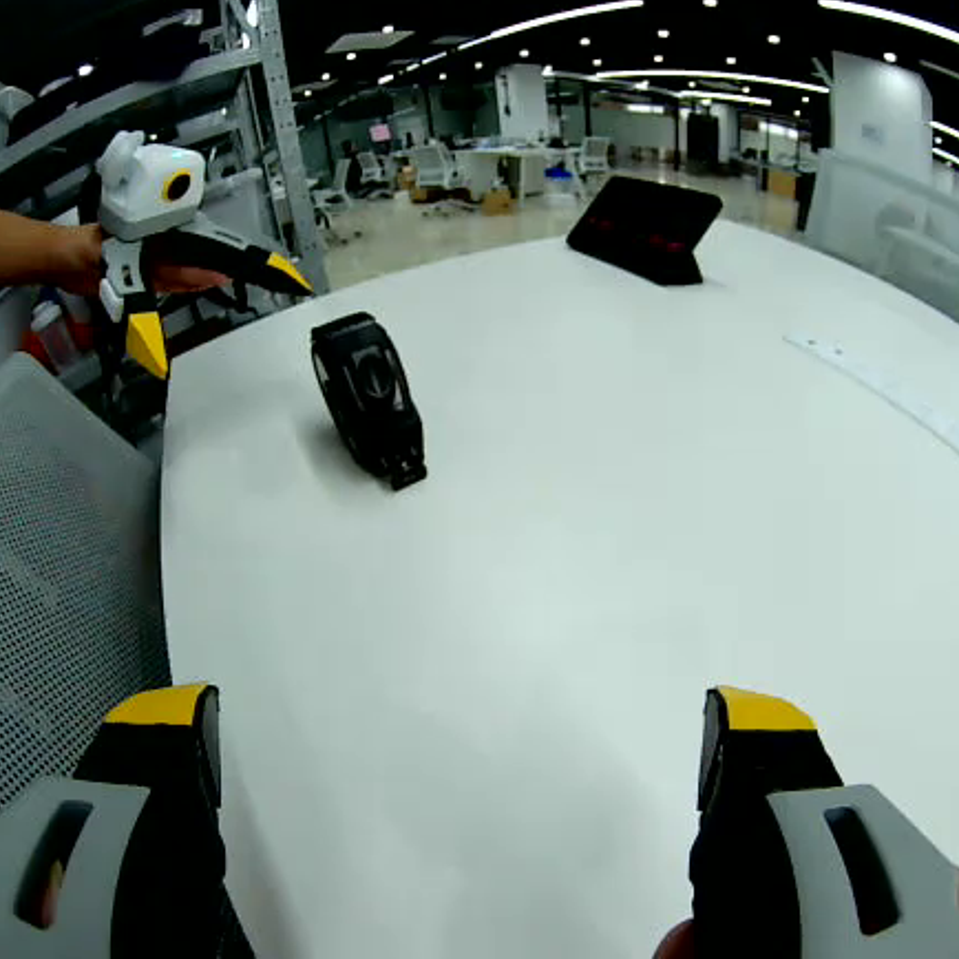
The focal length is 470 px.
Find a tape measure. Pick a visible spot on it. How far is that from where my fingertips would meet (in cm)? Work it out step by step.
Where the fingertips would meet: pixel (476, 672), depth ≈ 12.5 cm
Tape measure: pixel (367, 394), depth ≈ 26.3 cm
Ahead = object depth - fingertip depth = 26.3 - 12.5 = 13.8 cm
Right of the fingertips ≈ -5.8 cm
Down from the fingertips ≈ -9.9 cm
Distance = √(ahead² + right² + down²) = √(13.8² + (-5.8)² + (-9.9)²) = 17.9 cm
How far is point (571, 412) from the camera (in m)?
0.323
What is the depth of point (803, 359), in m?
0.364
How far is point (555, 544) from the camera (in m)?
0.239
